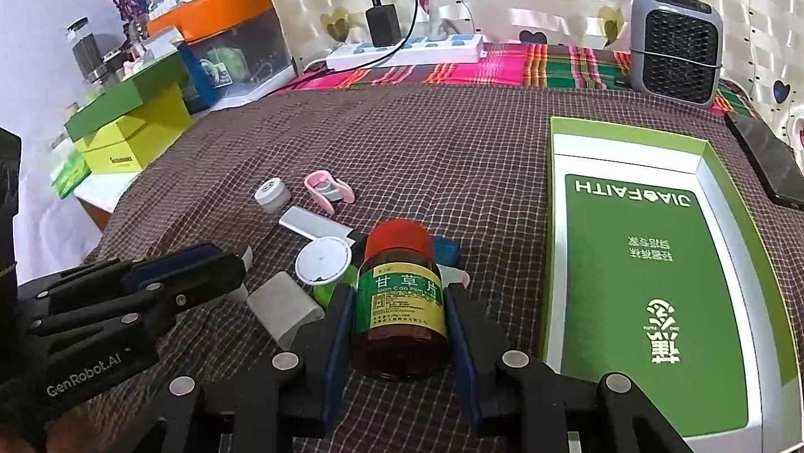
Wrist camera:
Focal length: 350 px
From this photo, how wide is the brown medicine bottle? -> That'd be about 2.7 cm.
